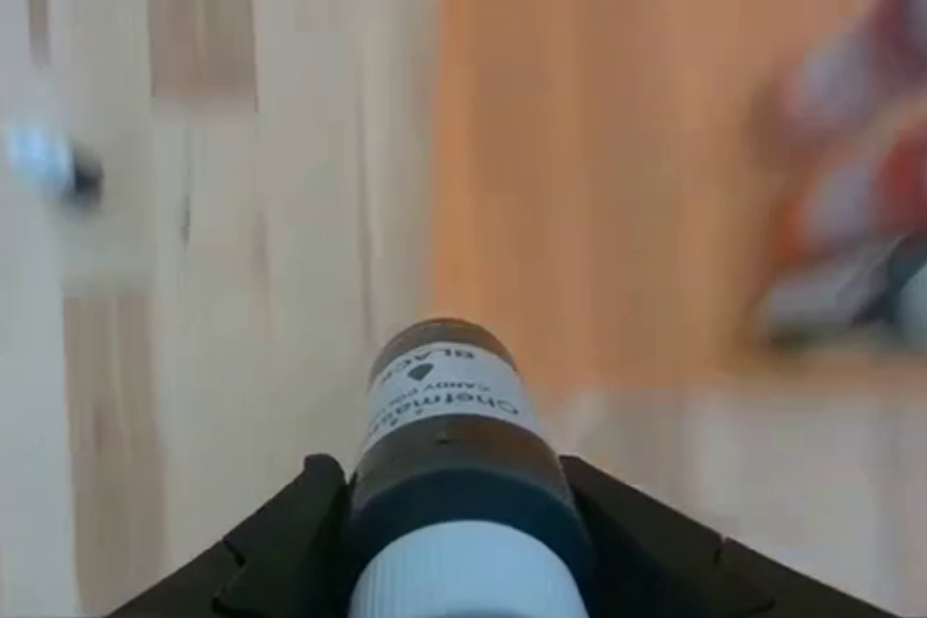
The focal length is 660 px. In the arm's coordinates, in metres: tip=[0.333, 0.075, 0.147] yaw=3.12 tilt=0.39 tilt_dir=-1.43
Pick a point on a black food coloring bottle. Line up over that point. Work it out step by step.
Black food coloring bottle: at (449, 455)
Spot straight below the gripper: (449, 479)
Gap right in the image ≈ -0.001 m
Gap up in the image ≈ 0.007 m
Image right, in the arm's axes = (cos(yaw), sin(yaw)) = (cos(3.12), sin(3.12)) = (-1.000, 0.022)
Image up, in the arm's axes = (-sin(yaw), cos(yaw)) = (-0.022, -1.000)
Move = gap right * image right + gap up * image up = -0.001 * (-1.000, 0.022) + 0.007 * (-0.022, -1.000) = (0.001, -0.007) m
Target = tip + move = (0.333, 0.075) + (0.001, -0.007) = (0.334, 0.068) m
Length of the move = sqrt(0.001^2 + (-0.007)^2) = 0.007 m
Already lined up (within 0.02 m)? 0.007 < 0.02, so yes
